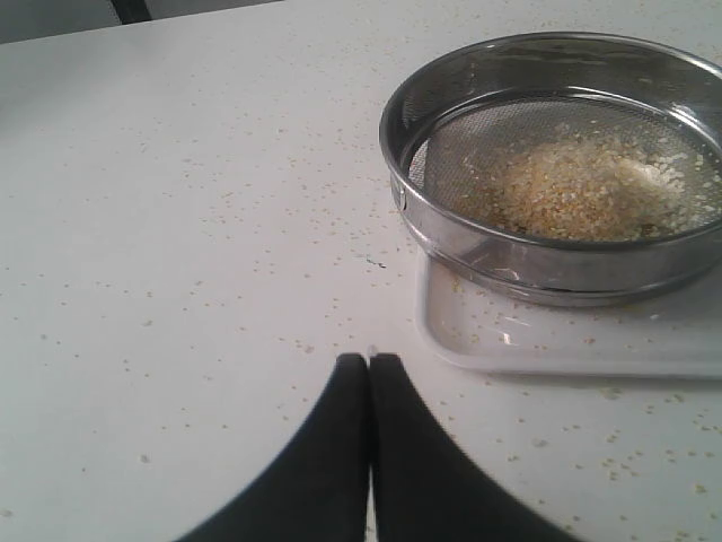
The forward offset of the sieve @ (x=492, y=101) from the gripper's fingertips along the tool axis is 0.303 metres.
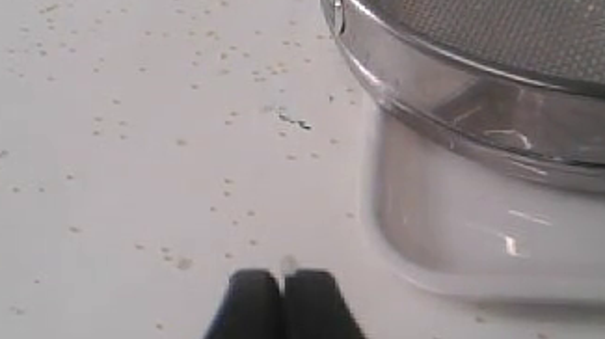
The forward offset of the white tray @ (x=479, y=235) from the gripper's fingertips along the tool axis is 0.146 metres.
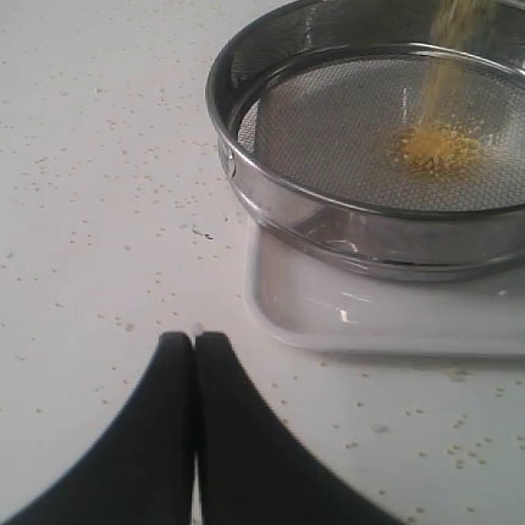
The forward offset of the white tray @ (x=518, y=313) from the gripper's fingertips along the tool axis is 0.131 metres.
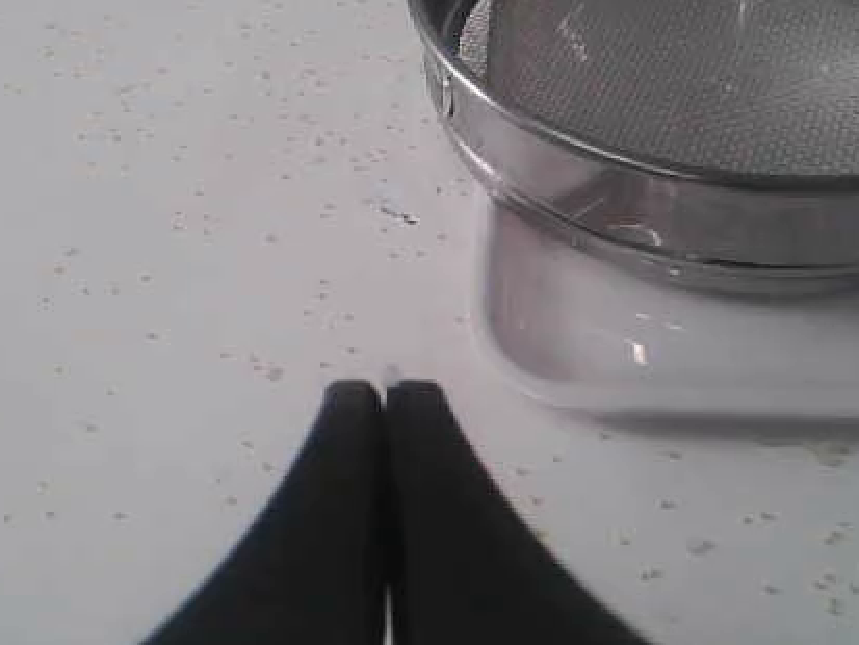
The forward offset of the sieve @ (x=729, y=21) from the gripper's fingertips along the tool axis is 0.241 metres.
